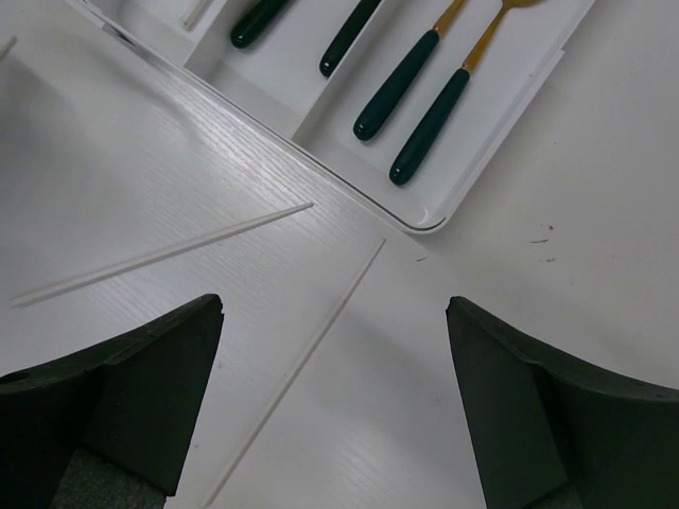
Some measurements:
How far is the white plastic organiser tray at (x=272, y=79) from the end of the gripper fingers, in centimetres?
Approx. 19 centimetres.
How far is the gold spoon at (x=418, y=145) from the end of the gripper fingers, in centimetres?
Approx. 15 centimetres.
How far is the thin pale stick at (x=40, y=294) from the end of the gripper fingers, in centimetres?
Approx. 27 centimetres.
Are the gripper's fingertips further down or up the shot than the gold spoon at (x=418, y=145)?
Down.
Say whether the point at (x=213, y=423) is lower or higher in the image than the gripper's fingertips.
Lower.
